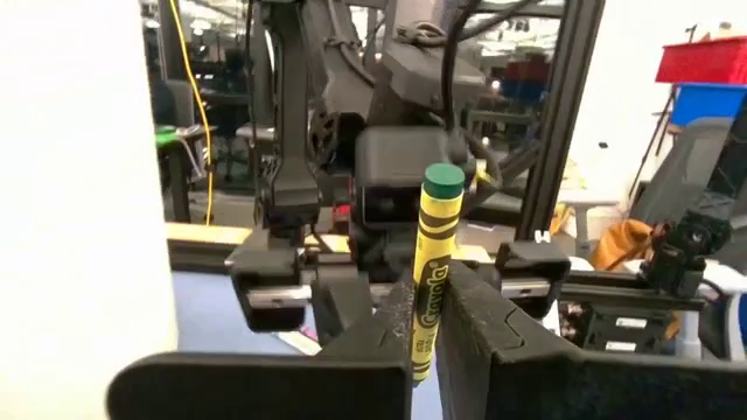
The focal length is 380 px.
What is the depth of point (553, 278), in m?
0.211
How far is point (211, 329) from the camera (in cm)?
44.8
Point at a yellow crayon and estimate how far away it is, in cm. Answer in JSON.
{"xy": [441, 191], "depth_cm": 7.7}
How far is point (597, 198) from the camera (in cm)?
141.9
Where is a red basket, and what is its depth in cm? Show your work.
Position in the image: (709, 62)
Edge pixels: (701, 42), (701, 82)
Size in pixels = 82 - 42 = 40 px
True size ≈ 21.4 cm
Distance = focal length × true size / size in pixels = 380 × 21.4 / 40 = 203.3 cm
